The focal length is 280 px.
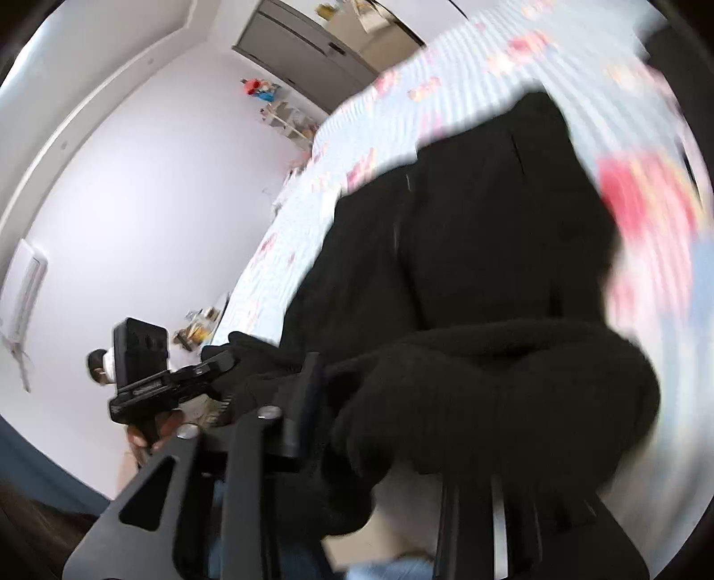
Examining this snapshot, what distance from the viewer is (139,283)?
5.530 feet

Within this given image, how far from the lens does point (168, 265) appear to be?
1.81 m

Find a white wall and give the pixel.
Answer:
(147,201)

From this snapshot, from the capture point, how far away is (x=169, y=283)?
181.2cm

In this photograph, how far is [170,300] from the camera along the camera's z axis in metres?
1.81

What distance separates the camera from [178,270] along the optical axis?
1860 mm

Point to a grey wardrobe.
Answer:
[304,49]
